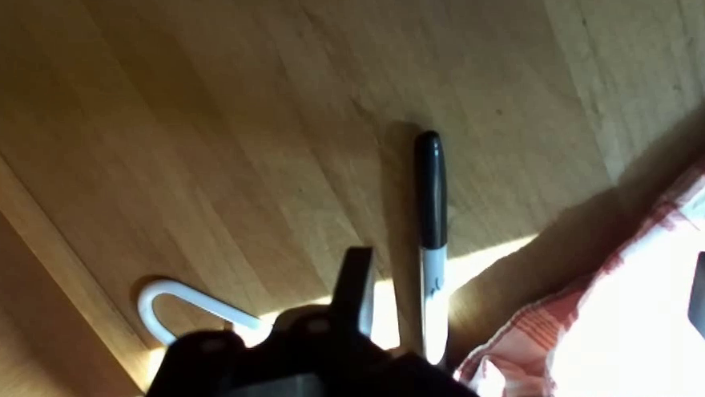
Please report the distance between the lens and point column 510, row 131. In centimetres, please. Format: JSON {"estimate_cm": 22.5}
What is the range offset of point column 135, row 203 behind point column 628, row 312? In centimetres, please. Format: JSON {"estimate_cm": 9.1}
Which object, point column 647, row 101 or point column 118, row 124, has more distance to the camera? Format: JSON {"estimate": "point column 118, row 124"}
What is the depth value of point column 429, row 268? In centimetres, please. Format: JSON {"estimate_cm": 25.3}
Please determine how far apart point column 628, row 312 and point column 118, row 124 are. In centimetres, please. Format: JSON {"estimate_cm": 24.0}
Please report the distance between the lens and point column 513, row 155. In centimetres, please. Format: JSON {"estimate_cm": 22.9}
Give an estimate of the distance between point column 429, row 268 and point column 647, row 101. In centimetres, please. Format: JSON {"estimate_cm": 11.1}
